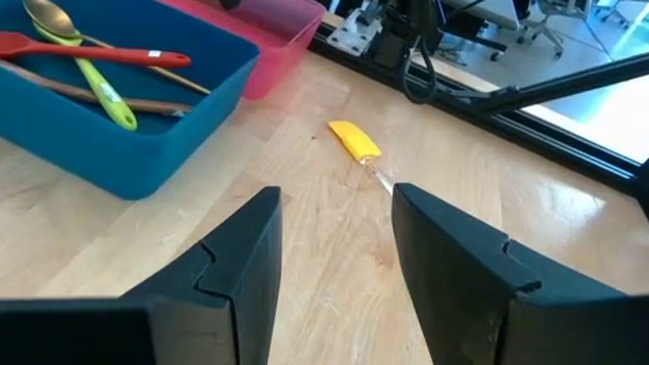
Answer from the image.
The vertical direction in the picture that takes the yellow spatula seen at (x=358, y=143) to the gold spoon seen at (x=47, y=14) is up.
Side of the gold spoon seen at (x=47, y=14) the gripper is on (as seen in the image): right
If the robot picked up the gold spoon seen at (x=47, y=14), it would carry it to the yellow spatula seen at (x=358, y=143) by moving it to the right in the frame.
